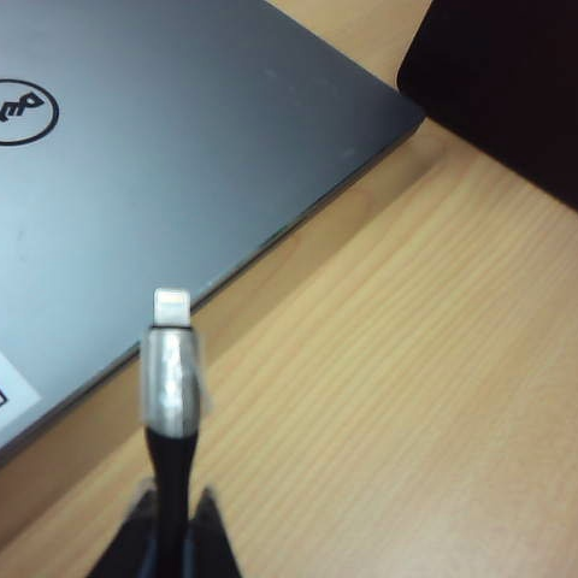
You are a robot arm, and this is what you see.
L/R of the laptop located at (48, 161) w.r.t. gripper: left
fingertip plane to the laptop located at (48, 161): 15 cm
